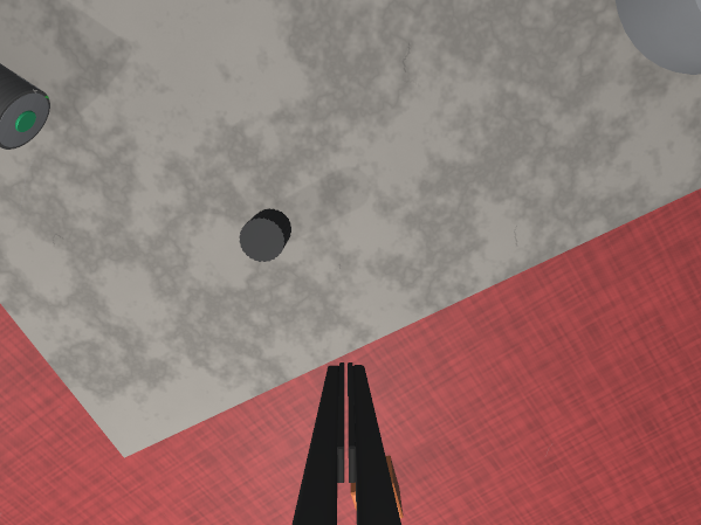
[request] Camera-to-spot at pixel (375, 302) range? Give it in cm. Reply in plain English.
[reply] Measured from the camera, the spot at pixel (375, 302) is 25.9 cm away.
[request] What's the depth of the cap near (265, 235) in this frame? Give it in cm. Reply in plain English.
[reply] The estimated depth of the cap near (265, 235) from the camera is 22.0 cm.
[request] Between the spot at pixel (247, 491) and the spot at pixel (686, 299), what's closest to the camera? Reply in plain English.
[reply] Comparing how far the spot at pixel (247, 491) and the spot at pixel (686, 299) are from the camera, the nearer is the spot at pixel (686, 299).
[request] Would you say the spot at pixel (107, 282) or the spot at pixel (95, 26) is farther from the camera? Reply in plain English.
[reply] When the spot at pixel (107, 282) and the spot at pixel (95, 26) are compared by camera distance, the farther is the spot at pixel (107, 282).
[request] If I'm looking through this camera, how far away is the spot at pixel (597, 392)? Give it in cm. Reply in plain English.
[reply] The camera depth at the spot at pixel (597, 392) is 27.7 cm.
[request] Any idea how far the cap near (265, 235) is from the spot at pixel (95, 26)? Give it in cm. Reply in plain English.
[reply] The distance from the cap near (265, 235) to the spot at pixel (95, 26) is 12.9 cm.
